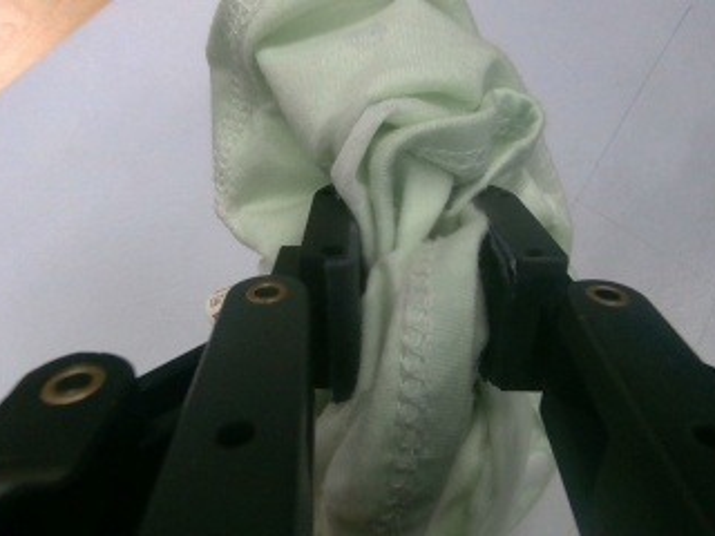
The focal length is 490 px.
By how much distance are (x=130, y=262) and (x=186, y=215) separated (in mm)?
36

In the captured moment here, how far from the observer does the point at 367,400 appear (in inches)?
3.34

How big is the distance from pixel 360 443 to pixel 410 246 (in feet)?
0.125

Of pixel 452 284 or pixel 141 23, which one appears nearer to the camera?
pixel 452 284

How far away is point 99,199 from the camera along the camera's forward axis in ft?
0.842

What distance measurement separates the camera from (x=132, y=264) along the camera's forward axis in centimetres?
24.7

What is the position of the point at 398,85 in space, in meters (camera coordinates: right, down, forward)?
(0.009, -0.037, 0.098)

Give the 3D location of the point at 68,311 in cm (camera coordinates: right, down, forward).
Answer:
(-13.9, 2.1, 23.7)

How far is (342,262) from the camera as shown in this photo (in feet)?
0.277

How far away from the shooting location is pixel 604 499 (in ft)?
0.203

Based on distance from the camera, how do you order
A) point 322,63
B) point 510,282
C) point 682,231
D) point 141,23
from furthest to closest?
1. point 141,23
2. point 682,231
3. point 322,63
4. point 510,282

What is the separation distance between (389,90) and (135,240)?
19.6 cm

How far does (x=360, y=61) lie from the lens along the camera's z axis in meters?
0.102

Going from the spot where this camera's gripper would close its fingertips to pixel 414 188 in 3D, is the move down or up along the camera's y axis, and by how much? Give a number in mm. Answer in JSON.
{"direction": "up", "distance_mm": 23}

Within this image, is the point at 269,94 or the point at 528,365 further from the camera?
the point at 269,94

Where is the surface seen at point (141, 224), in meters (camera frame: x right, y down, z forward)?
(-0.111, -0.023, 0.254)

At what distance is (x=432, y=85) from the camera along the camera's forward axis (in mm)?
98

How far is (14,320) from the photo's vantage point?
0.767 feet

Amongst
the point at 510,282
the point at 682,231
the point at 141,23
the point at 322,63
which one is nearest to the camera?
the point at 510,282

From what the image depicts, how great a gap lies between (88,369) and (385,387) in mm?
44

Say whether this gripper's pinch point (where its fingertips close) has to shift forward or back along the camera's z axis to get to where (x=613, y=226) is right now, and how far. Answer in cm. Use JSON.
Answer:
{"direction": "forward", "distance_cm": 15.2}

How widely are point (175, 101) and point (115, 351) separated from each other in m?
0.142

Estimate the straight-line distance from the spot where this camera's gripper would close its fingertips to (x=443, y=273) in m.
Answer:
0.024

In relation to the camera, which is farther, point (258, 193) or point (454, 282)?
point (258, 193)

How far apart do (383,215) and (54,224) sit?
0.220 metres

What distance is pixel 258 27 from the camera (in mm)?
107

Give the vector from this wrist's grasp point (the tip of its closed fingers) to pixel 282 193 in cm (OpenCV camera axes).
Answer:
(-3.4, -2.5, 1.2)
